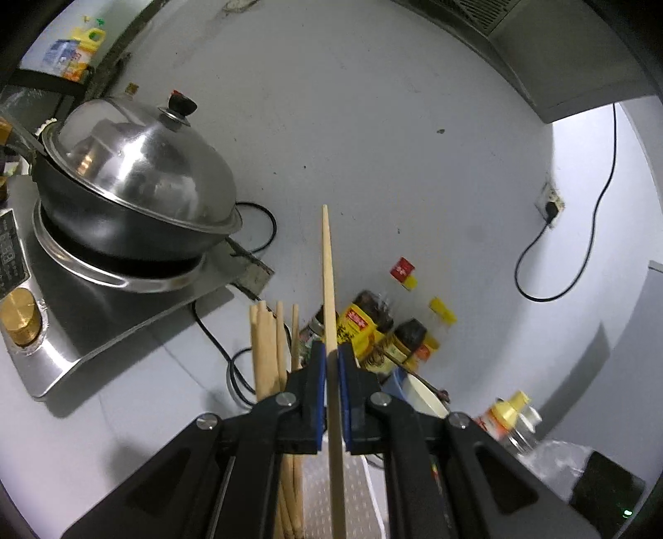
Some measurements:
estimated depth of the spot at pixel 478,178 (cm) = 45.1
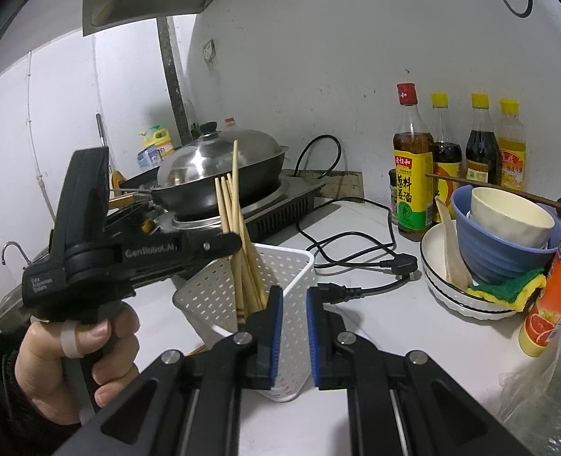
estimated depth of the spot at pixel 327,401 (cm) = 17.4
